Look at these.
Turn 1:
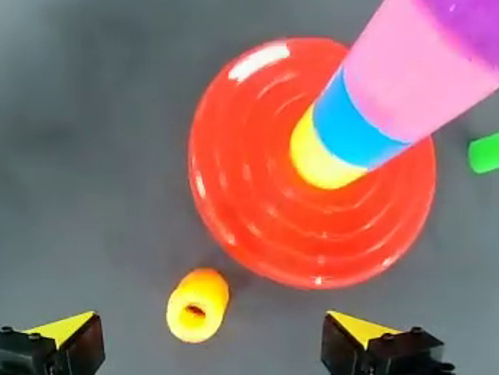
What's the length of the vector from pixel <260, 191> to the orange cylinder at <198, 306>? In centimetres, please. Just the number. 7.3
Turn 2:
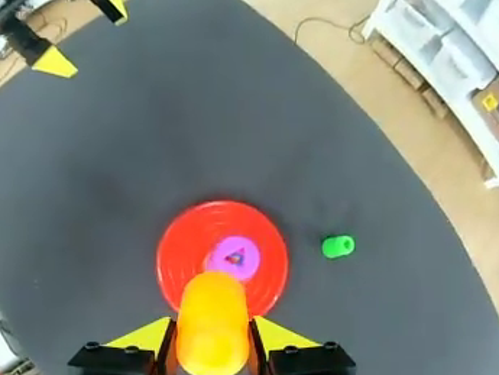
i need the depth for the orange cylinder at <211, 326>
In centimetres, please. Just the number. 9.8
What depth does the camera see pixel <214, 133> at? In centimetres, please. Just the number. 44.5
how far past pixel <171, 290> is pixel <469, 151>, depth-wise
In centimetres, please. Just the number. 102.2
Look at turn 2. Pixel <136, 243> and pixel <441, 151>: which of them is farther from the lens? pixel <441, 151>
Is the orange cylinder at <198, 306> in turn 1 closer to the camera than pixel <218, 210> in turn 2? Yes.
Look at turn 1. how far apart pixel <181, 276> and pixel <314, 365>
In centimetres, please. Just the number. 11.3
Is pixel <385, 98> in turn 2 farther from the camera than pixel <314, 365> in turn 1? Yes.
